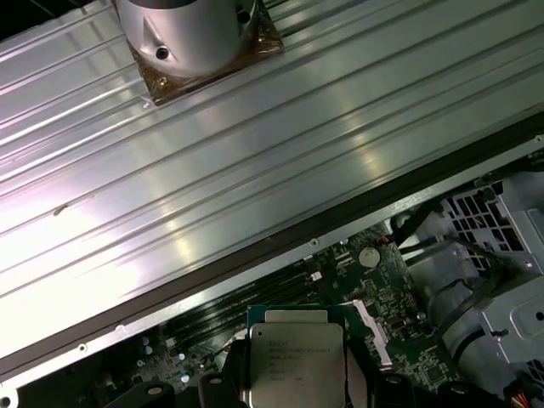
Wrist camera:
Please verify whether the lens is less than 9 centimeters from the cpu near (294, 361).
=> no
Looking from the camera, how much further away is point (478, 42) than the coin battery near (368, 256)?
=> 5.2 centimeters
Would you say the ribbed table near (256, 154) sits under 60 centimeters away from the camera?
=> yes
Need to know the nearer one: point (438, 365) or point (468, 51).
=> point (438, 365)
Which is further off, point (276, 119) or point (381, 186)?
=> point (276, 119)
